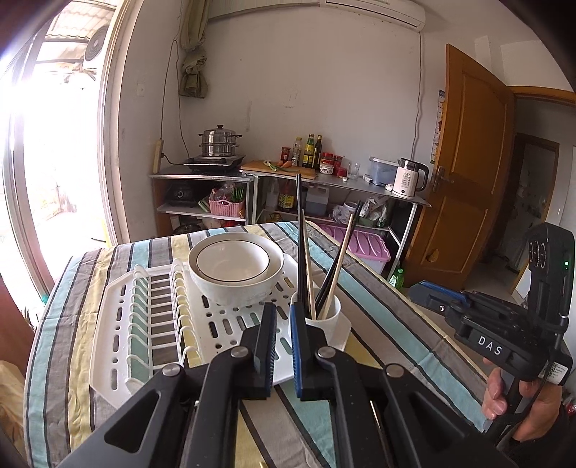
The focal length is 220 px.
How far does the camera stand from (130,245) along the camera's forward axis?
1.534ft

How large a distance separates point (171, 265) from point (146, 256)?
9.3 centimetres

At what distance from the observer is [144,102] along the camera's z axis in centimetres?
91.7

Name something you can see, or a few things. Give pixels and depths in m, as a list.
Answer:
- white dish rack (144, 324): 0.281 m
- kettle (409, 178): 1.125 m
- table (378, 295): 0.422 m

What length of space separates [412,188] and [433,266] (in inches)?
29.17

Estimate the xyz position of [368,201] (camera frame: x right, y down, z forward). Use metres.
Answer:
(0.595, -0.361, 1.473)

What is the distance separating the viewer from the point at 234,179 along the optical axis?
3.959ft

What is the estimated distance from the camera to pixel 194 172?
1253 mm

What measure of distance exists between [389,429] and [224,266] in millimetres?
347

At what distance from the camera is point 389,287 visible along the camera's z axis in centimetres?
44.9

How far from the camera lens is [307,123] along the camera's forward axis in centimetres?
143.8

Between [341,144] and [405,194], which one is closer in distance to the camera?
[405,194]

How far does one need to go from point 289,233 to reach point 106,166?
117.2 centimetres

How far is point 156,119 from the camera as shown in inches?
42.57

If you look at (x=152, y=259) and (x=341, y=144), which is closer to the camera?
(x=152, y=259)

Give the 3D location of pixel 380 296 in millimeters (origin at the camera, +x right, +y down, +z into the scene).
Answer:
(197, 92, 421)

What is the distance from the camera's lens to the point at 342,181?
1.315m

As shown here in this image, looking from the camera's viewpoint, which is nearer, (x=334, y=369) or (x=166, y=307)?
(x=334, y=369)
